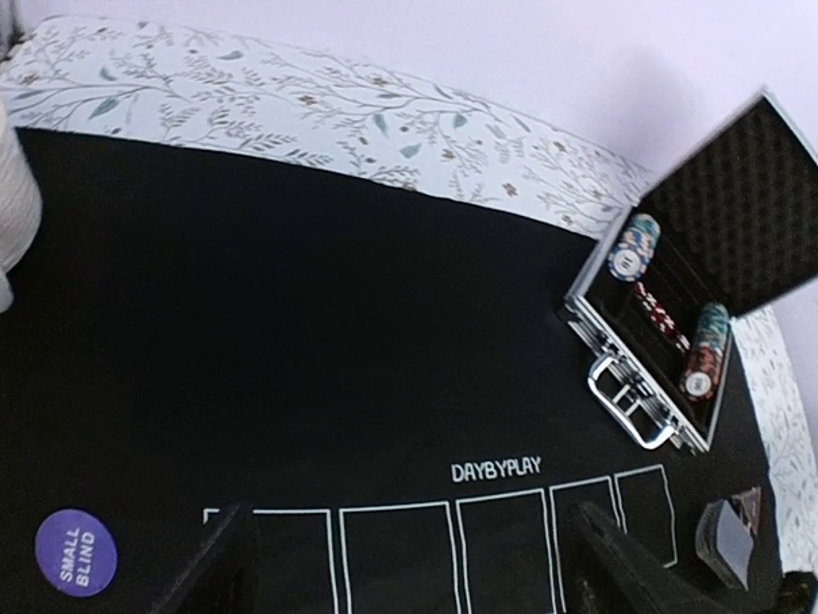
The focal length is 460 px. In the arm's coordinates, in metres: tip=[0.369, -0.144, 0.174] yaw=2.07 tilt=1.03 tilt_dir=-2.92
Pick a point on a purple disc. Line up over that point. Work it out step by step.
Purple disc: at (74, 545)
Where the gripper would land: (282, 529)
Offset right in the picture ≈ -0.112 m
Offset up in the picture ≈ -0.029 m
Picture right, in the arm's axes = (cos(yaw), sin(yaw)) = (cos(2.07), sin(2.07)) = (-0.479, 0.878)
Picture up, in the arm's axes = (-sin(yaw), cos(yaw)) = (-0.878, -0.479)
Move = offset right × picture right + offset up × picture up = -0.112 × (-0.479, 0.878) + (-0.029) × (-0.878, -0.479) = (0.079, -0.084) m
New position = tip + move = (0.369, -0.144) + (0.079, -0.084) = (0.448, -0.228) m
Length of the move = √(0.079² + (-0.084)²) = 0.115 m
Already lined up (within 0.02 m)? 0.115 ≥ 0.02, so no
